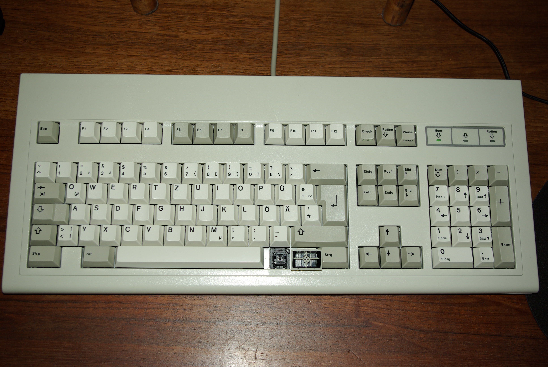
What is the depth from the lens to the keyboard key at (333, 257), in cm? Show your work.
Edge pixels: (321, 257), (347, 257)
Real span across the view ~ 2.4 cm
Span in the image = 347 - 321 = 26 px
Focal length ~ 640 px
Depth = focal length * real span / span in the image = 640 * 2.4 / 26 = 59.1 cm
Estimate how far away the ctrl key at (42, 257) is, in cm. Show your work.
Edge pixels: (28, 256), (60, 256)
Real span across the view ~ 2.9 cm
Span in the image = 60 - 28 = 32 px
Depth = focal length * real span / span in the image = 640 * 2.9 / 32 = 58.0 cm
